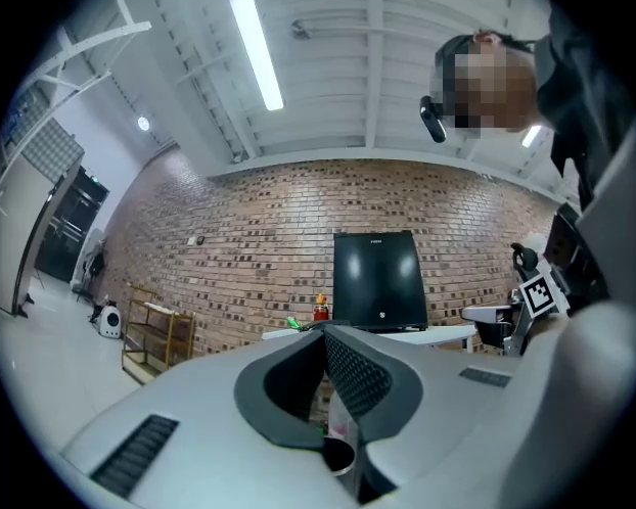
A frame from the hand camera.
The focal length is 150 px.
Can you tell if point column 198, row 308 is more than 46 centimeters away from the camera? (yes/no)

Yes

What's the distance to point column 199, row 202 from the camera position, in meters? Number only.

1.602

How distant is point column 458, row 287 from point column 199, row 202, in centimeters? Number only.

278.0

